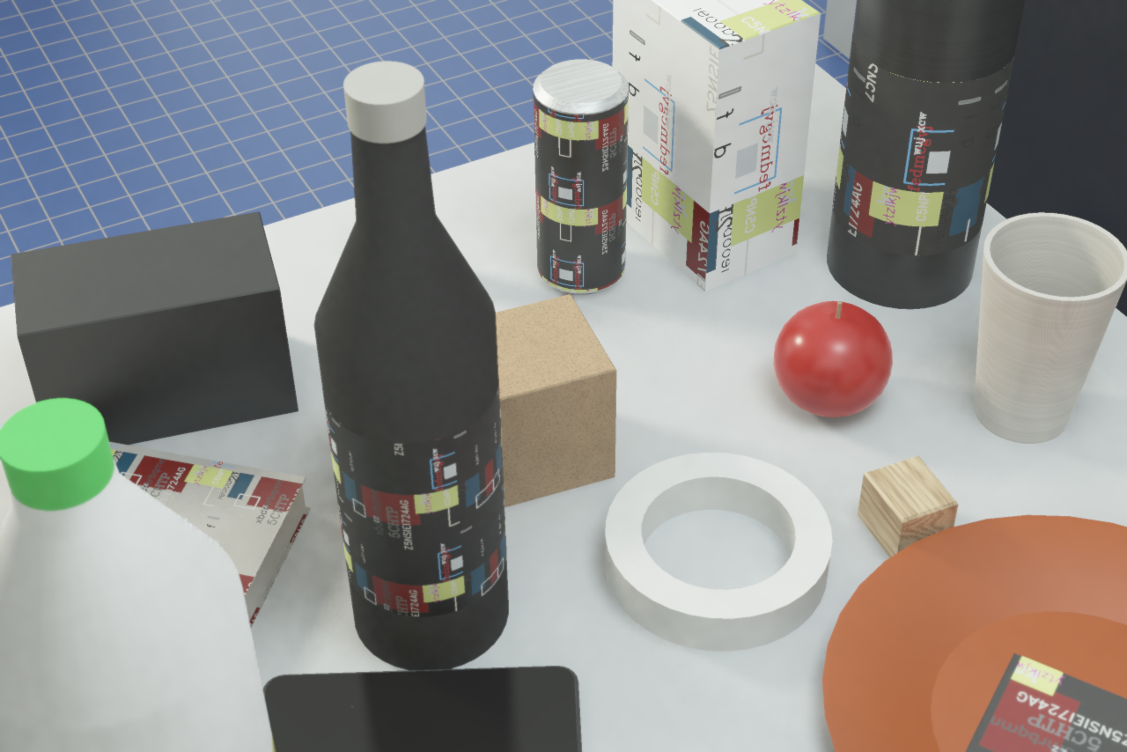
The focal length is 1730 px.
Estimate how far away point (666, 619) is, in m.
0.822
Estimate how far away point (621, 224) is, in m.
1.006
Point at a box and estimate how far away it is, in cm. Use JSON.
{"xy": [717, 128], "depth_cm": 95.3}
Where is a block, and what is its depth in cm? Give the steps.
Pixel: (904, 505)
Edges: (863, 522), (941, 483)
Apparent size = sqrt((941 - 863)**2 + (522 - 483)**2) = 87 px
Real size ~ 4.5 cm
Distance from the camera = focal length * real size / apparent size = 1730 * 4.5 / 87 = 89.5 cm
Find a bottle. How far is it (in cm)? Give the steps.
Pixel: (412, 399)
Edges: (320, 369), (498, 361)
Apparent size = sqrt((498 - 320)**2 + (369 - 361)**2) = 178 px
Real size ~ 7.4 cm
Distance from the camera = focal length * real size / apparent size = 1730 * 7.4 / 178 = 71.9 cm
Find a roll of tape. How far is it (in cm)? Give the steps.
Pixel: (707, 608)
Edges: (605, 552), (830, 552)
Apparent size = 830 - 605 = 225 px
Real size ~ 11.0 cm
Distance from the camera = focal length * real size / apparent size = 1730 * 11.0 / 225 = 84.6 cm
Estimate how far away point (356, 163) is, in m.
0.662
